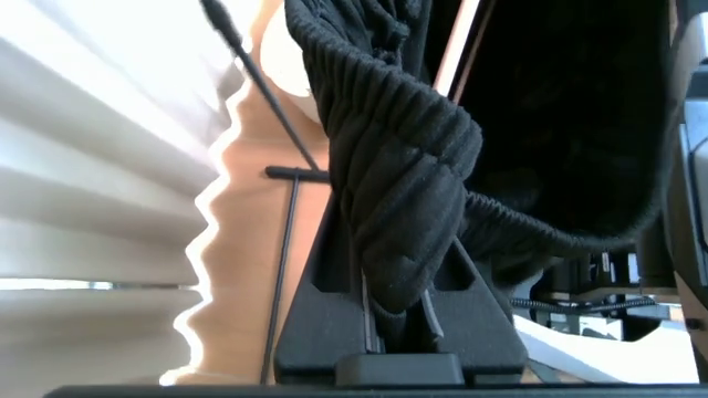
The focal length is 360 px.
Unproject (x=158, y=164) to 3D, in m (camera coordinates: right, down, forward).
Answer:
(-0.586, -0.115, 1.081)

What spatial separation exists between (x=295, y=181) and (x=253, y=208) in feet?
0.619

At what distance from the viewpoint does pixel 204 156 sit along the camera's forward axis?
1308mm

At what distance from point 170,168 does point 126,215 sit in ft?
0.747

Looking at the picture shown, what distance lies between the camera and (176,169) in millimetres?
1168

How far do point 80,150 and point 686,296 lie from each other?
1066 mm

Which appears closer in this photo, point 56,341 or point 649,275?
point 649,275

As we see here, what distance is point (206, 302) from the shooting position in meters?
1.281

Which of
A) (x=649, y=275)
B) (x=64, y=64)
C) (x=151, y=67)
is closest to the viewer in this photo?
(x=649, y=275)

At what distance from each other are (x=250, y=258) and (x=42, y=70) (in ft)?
2.606

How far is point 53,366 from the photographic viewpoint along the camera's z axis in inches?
29.95

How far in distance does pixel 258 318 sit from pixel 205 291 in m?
0.225

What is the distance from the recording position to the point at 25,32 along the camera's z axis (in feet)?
2.192

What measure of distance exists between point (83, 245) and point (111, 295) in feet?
0.504

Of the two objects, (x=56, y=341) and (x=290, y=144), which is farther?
(x=290, y=144)

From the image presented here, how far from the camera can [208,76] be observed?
4.239 ft

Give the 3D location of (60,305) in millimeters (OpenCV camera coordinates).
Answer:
(-632, 223, 770)

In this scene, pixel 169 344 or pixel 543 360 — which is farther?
pixel 169 344

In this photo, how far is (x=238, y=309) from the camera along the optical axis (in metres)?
1.262

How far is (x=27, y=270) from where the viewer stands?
69.8cm

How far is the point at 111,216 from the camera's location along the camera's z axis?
912mm

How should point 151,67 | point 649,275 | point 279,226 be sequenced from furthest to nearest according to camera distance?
point 279,226 > point 151,67 > point 649,275

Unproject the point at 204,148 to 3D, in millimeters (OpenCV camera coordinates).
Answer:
(-542, -195, 1307)
